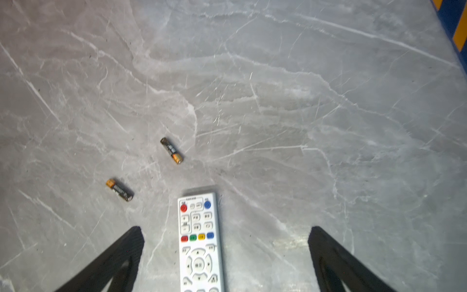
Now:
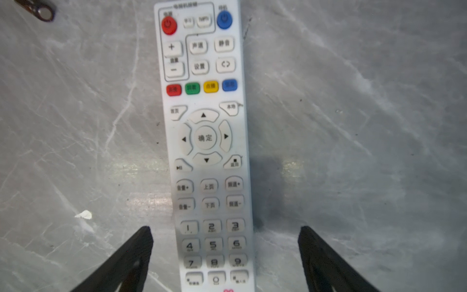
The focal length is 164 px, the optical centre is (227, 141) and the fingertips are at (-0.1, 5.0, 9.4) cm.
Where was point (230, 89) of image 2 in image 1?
[210, 237]
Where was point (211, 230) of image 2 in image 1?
out of view
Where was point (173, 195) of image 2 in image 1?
out of view
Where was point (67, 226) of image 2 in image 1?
out of view
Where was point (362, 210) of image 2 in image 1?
out of view
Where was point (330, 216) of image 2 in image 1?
out of view
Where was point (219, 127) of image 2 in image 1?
[205, 258]
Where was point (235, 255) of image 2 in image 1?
out of view
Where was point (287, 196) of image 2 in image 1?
out of view
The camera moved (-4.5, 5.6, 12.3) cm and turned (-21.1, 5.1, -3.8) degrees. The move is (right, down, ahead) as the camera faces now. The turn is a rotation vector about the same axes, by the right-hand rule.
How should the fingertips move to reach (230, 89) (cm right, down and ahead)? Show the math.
Match in image 1: (210, 237)
Lens distortion: small, but non-square pixels can throw off triangulation
Estimated depth ~ 9.3 cm
Right of the camera = (x - centre x) * depth / focal length = (230 - 227) * 9.3 / 164 = 0.2 cm
Down from the camera = (y - centre y) * depth / focal length = (89 - 141) * 9.3 / 164 = -2.9 cm
Offset = (right, down, depth) - fingertips = (0.2, -2.9, 9.3) - (-0.1, 5.0, 9.4) = (0.3, -7.9, -0.1) cm
Between the fingers? no
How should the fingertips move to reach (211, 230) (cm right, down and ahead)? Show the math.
Match in image 1: out of view, so can't triangulate
Estimated depth ~ 9.9 cm
Right of the camera ~ -1.0 cm
Down from the camera ~ 5.1 cm
Offset = (right, down, depth) - fingertips = (-1.0, 5.1, 9.9) - (-0.1, 5.0, 9.4) = (-0.9, 0.1, 0.5) cm
Between the fingers? yes
